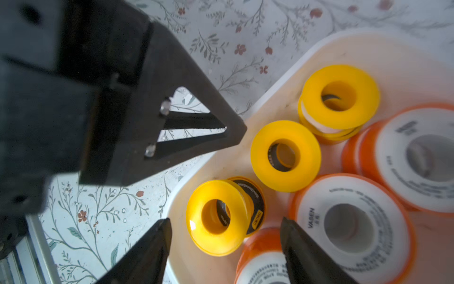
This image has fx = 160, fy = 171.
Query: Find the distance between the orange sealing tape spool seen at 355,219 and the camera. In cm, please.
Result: 13.0 centimeters
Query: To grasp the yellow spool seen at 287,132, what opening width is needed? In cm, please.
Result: 5.7 centimeters
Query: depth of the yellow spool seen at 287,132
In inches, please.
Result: 5.6 inches
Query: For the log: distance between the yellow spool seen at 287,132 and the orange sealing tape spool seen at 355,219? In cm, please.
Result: 8.5 centimeters
